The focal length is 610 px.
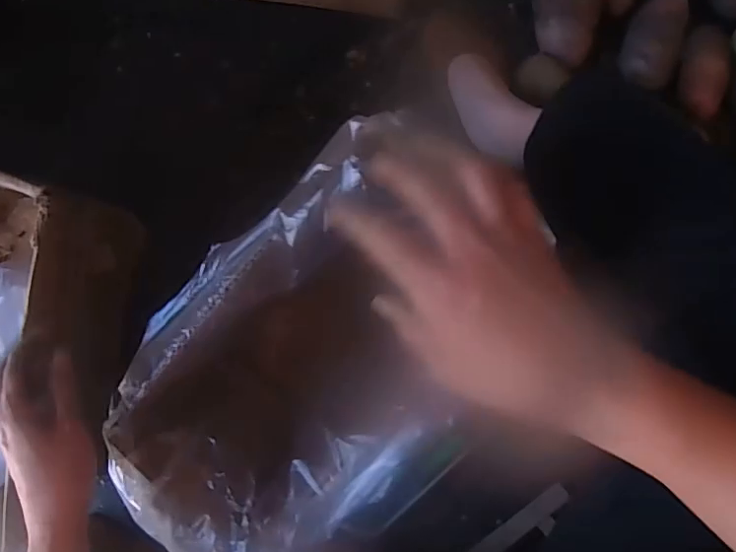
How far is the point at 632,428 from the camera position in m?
0.244

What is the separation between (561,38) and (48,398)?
64.7 centimetres

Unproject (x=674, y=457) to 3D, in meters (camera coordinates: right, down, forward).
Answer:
(0.141, 0.080, 0.244)

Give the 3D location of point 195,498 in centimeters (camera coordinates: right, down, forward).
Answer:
(-11.2, 13.7, 35.6)

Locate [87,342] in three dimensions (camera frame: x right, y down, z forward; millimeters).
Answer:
(-259, 52, 516)

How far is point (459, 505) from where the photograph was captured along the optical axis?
68.8 cm

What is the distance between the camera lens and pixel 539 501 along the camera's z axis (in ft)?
2.237

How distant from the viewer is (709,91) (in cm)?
63.1

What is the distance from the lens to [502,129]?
1.864 ft

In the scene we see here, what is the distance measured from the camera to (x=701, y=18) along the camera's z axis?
686 mm

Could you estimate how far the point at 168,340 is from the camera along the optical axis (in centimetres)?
37.4

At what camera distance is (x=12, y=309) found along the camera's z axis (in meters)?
0.487

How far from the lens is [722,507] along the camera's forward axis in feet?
0.812
